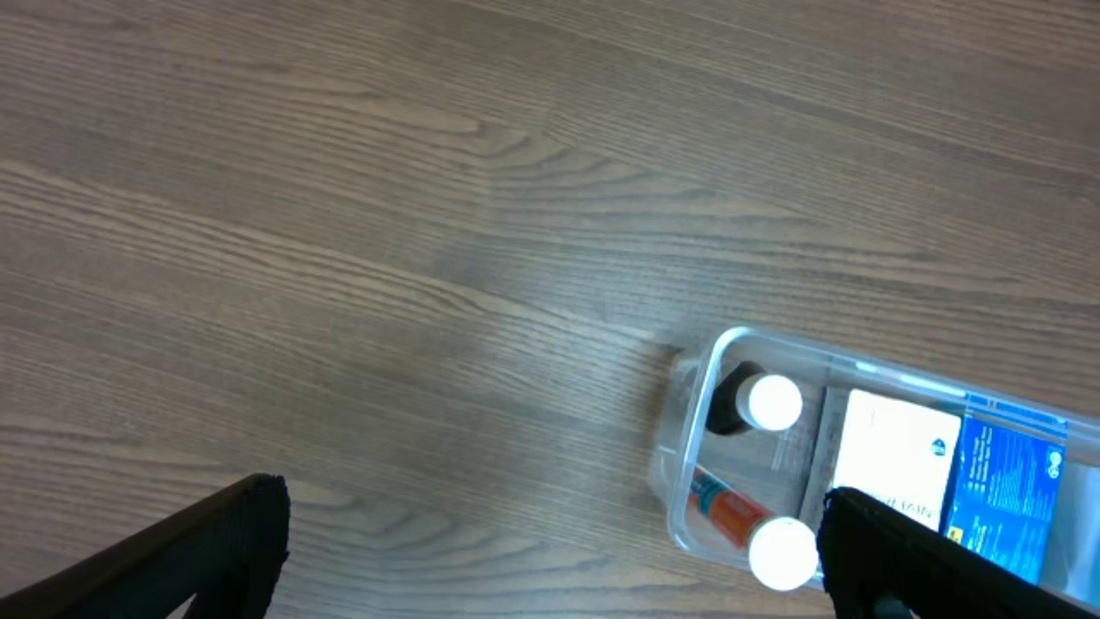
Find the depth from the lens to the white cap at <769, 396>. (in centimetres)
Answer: 29.7 centimetres.
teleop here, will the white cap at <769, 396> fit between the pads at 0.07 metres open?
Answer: Yes.
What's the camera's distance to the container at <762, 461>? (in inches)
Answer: 16.2 inches.
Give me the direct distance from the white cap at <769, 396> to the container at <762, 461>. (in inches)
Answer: 5.4 inches.
